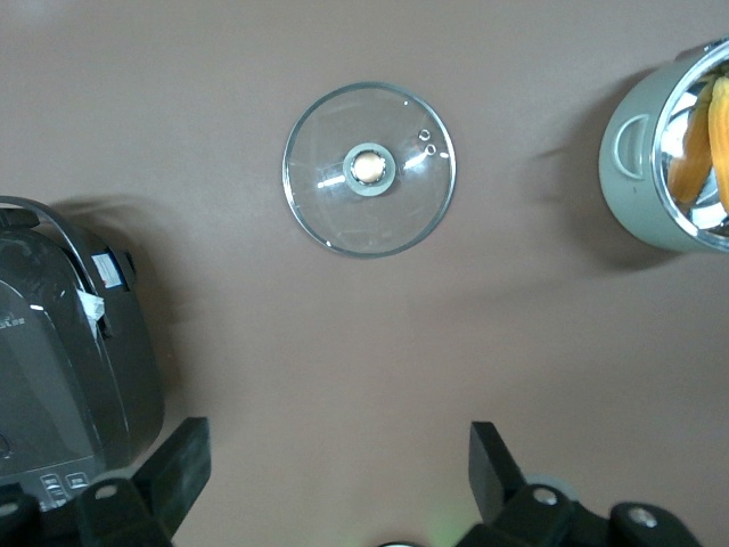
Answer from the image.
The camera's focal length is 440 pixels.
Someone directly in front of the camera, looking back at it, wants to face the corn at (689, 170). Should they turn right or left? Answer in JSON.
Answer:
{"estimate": "left"}
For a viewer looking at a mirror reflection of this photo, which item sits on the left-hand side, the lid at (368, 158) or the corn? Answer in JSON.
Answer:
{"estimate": "the corn"}
